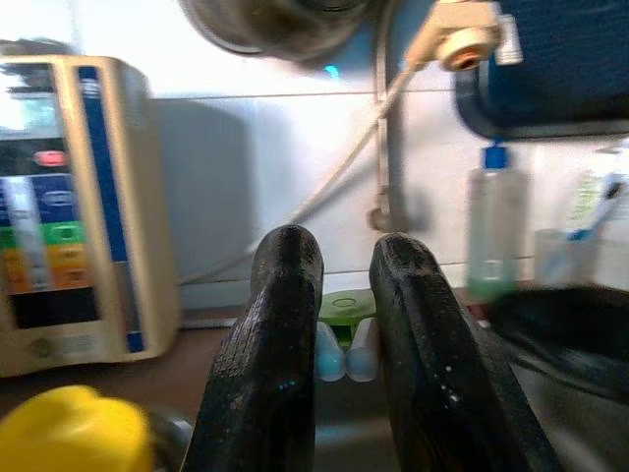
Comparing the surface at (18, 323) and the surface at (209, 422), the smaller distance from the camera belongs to the surface at (209, 422).
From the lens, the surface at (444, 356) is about six centimetres away.
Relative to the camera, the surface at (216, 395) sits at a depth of six centimetres.
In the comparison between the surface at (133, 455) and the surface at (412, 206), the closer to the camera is the surface at (133, 455).
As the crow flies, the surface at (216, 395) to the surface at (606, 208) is fifty-six centimetres.
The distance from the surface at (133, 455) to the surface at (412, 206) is forty-three centimetres.
